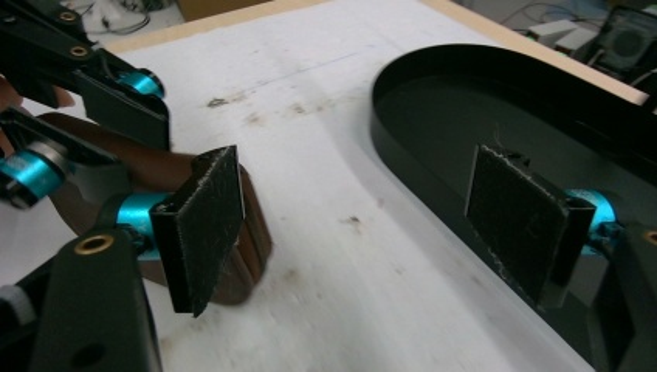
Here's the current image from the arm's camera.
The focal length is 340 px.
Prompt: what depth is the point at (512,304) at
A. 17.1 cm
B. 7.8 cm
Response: A

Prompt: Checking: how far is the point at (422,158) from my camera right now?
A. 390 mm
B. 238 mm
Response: B

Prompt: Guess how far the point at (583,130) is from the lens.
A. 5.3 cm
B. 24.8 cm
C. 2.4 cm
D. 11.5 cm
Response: B

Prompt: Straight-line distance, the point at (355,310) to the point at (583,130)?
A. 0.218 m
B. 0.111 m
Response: A

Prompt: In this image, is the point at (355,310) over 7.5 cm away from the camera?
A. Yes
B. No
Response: A

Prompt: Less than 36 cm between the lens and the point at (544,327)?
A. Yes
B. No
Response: A

